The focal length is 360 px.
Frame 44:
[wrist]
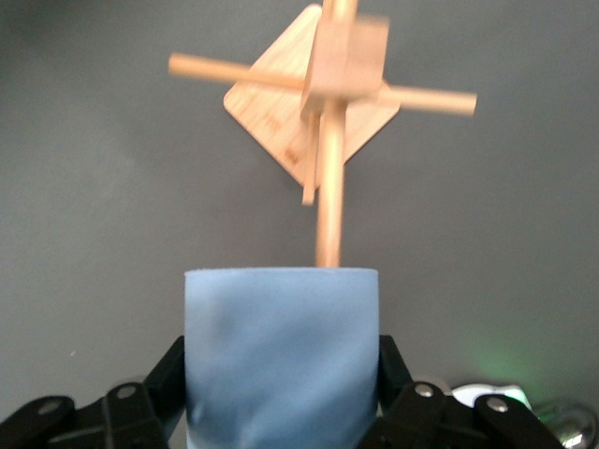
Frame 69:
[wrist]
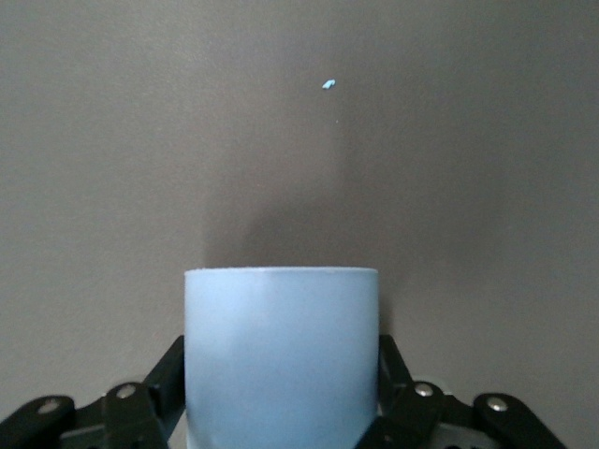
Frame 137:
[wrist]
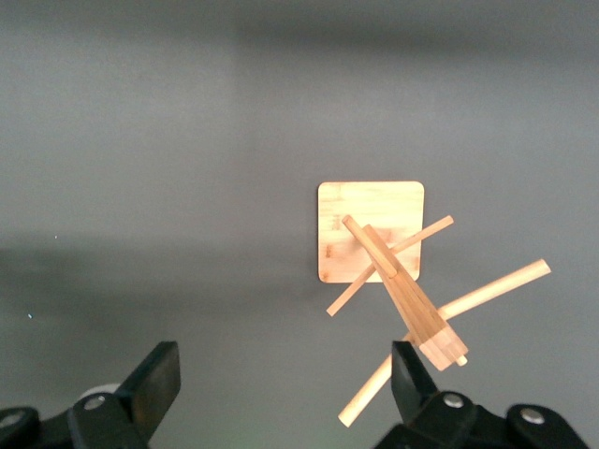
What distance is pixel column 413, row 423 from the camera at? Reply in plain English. Pixel column 413, row 423 sits about 94 millimetres away.
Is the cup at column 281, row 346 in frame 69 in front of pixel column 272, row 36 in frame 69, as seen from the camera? yes
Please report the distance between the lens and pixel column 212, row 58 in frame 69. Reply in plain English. Pixel column 212, row 58 in frame 69 sits about 196 millimetres away.
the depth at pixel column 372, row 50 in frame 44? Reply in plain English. Somewhere near 124 millimetres.
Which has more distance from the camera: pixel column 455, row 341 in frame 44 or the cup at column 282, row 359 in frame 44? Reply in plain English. That's pixel column 455, row 341 in frame 44.
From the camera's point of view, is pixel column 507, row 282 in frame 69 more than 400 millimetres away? no
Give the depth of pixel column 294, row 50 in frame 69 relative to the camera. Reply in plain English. Roughly 197 millimetres from the viewpoint.
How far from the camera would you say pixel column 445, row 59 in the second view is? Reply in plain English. Roughly 201 millimetres.
